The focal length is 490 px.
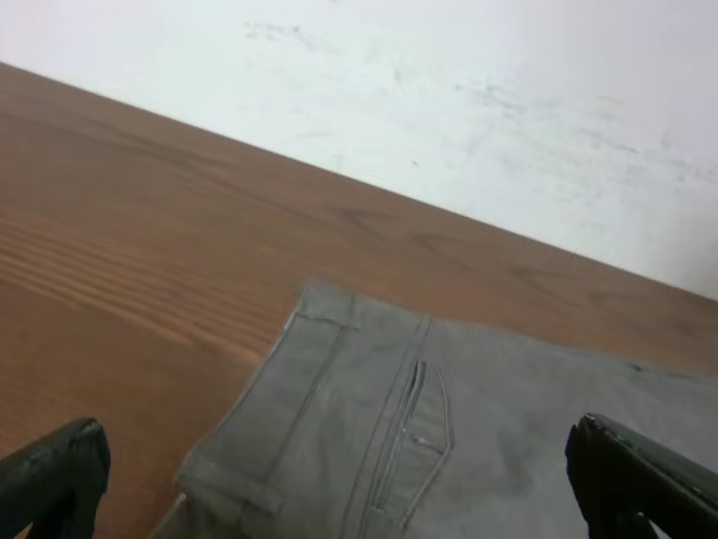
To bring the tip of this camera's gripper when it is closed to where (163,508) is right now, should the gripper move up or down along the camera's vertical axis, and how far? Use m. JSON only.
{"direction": "down", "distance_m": 0.080}

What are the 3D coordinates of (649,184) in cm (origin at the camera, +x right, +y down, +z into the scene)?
(33.5, -9.7, 57.0)

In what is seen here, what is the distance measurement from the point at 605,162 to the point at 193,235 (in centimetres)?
45.8

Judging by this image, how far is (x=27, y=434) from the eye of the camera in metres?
0.234

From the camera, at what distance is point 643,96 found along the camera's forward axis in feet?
1.715

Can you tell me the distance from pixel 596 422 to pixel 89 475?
94 millimetres

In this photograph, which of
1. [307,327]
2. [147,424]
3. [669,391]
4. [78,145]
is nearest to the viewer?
[147,424]

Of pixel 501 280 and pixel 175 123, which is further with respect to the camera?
pixel 175 123

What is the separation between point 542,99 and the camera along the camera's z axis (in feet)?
1.757

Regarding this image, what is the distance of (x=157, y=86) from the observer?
57.7 centimetres

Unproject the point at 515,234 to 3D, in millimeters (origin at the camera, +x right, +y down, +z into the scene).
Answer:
(197, -44, 622)

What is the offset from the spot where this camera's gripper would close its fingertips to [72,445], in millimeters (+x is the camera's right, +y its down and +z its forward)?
(-45, -4, -14)

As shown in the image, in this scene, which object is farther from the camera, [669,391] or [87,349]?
[669,391]

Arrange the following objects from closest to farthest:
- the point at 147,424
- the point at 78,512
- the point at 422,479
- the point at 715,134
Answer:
the point at 78,512 → the point at 147,424 → the point at 422,479 → the point at 715,134

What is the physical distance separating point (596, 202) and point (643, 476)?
0.579 m

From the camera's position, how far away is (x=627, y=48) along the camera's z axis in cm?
50.1

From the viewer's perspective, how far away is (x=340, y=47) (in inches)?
20.92

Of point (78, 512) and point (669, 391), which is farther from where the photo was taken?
point (669, 391)

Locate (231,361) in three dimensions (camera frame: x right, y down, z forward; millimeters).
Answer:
(-84, 60, 313)

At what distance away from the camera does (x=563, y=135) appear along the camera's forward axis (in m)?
0.553

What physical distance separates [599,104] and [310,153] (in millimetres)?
328

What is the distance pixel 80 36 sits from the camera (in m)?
0.558

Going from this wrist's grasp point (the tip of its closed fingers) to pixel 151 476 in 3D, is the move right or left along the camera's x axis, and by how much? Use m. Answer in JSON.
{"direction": "left", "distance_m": 0.099}

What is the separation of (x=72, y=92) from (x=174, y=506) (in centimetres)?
54.9

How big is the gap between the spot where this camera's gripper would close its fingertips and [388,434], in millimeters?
222

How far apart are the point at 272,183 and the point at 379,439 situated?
1.077 ft

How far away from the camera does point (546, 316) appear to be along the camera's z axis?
47.9 centimetres
